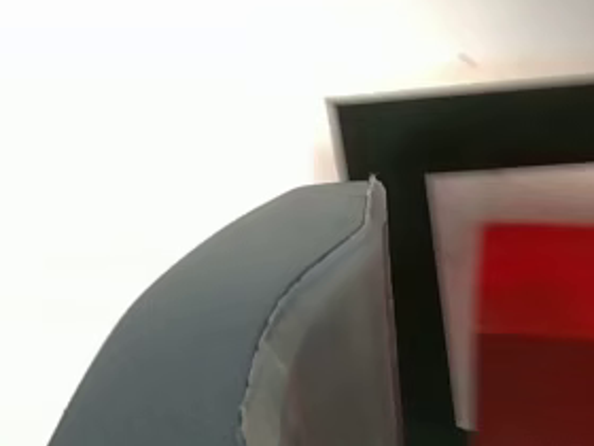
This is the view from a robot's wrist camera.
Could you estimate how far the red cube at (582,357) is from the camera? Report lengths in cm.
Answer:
Roughly 13.7 centimetres
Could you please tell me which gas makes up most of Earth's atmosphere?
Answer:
Nitrogen
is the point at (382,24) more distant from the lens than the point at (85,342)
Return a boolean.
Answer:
False
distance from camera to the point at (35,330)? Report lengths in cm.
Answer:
Roughly 21.7 centimetres
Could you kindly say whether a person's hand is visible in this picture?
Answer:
No, there is no person's hand in view.
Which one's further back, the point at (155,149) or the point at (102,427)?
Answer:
The point at (155,149)
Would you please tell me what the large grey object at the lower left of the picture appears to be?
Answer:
It appears to be a finger of the gripper.
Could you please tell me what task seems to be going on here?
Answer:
Reaching toward a block
